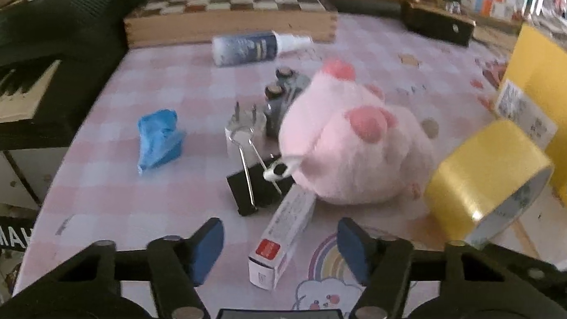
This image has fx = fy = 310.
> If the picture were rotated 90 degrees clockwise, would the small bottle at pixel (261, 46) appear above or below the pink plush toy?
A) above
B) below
A
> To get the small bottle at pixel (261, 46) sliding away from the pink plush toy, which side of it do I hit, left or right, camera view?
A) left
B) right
B
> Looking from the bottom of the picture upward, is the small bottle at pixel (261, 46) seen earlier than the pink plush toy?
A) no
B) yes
A
